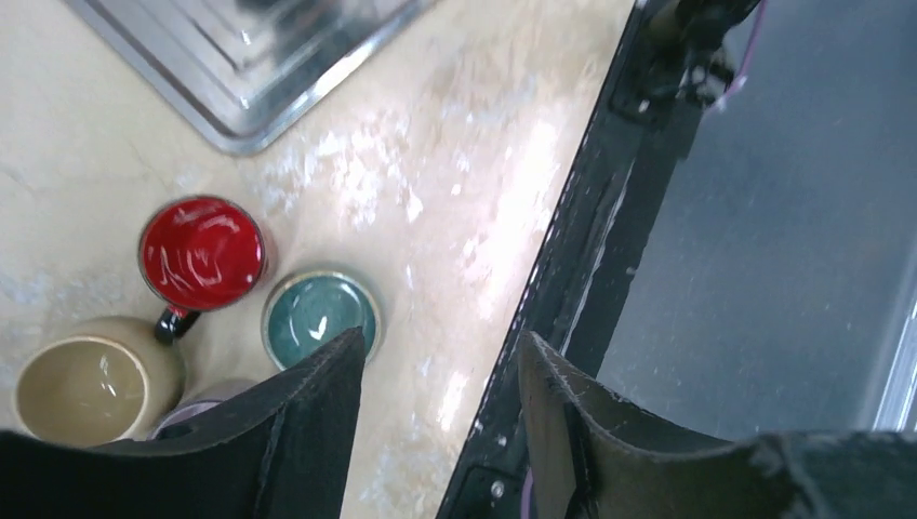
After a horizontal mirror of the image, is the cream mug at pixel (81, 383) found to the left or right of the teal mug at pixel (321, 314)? right
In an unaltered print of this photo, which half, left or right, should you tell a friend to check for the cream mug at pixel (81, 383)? left
